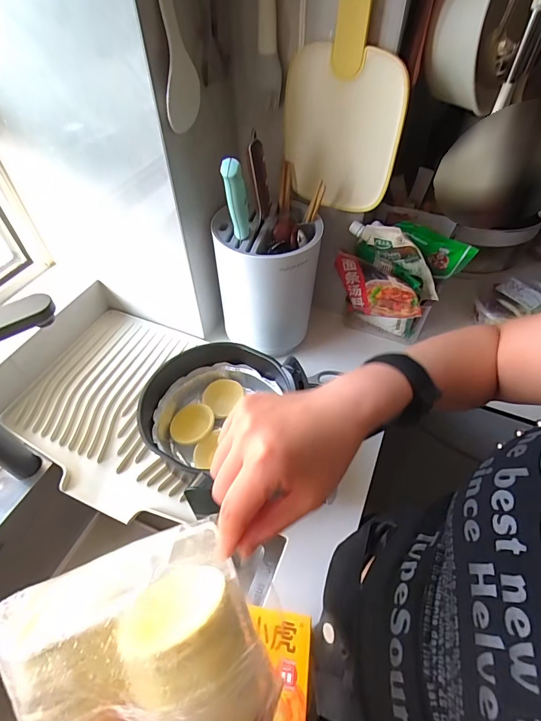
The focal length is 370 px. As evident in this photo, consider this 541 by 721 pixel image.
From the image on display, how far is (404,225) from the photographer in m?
0.593

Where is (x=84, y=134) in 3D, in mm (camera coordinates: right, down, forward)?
(-248, -302, 500)

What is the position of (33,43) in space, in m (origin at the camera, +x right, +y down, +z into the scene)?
(-0.275, -0.368, 0.434)

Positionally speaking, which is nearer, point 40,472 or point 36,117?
point 36,117

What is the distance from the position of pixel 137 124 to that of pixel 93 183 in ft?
0.445

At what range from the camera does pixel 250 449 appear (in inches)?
8.87

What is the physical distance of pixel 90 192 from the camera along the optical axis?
1.879 ft

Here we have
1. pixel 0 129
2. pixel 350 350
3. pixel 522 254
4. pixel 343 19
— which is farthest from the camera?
pixel 522 254

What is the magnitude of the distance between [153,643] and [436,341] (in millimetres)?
306

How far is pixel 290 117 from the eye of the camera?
1.891 feet

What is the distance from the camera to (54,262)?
0.750 m

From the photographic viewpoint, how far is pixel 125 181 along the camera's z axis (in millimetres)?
539

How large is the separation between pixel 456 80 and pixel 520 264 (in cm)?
44.4

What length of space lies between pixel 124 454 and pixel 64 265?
413mm

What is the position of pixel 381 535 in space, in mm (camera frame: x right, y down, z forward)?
(113, 178, 380)

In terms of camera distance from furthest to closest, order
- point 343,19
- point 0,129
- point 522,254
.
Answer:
point 522,254 > point 0,129 > point 343,19

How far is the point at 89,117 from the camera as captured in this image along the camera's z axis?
0.481 metres

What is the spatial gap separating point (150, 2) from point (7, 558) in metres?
0.721

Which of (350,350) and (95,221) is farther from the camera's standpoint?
(350,350)

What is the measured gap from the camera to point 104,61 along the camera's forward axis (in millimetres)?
418

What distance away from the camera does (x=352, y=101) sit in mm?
512

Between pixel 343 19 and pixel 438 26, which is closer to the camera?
pixel 343 19

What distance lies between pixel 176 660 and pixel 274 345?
0.528 metres
